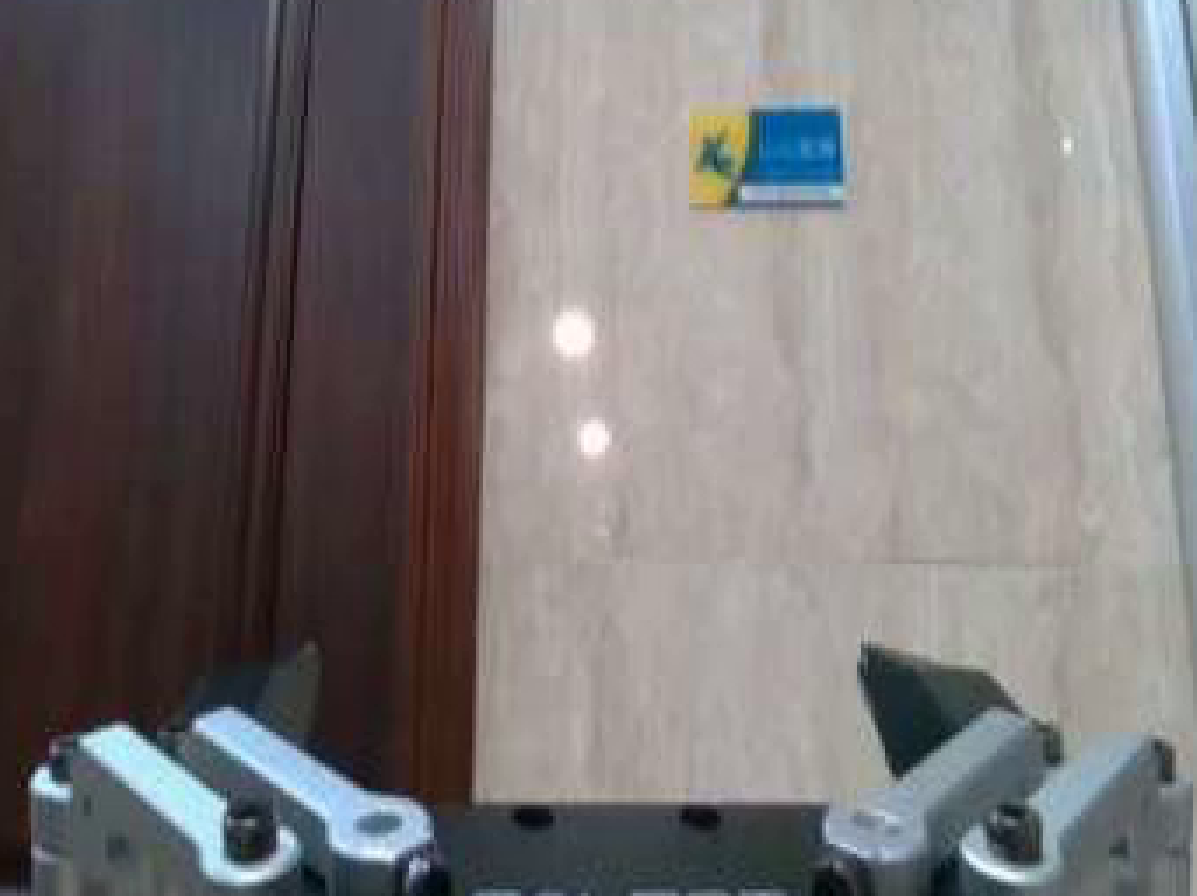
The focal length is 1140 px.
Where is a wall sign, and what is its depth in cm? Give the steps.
Position in the image: (757, 159)
Edge pixels: (691, 159), (841, 159)
Apparent size = 841 - 691 = 150 px
Real size: about 11.2 cm
Depth = focal length * real size / apparent size = 1140 * 11.2 / 150 = 85.1 cm
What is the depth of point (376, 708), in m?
0.87
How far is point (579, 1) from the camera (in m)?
0.89
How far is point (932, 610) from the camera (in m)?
0.76
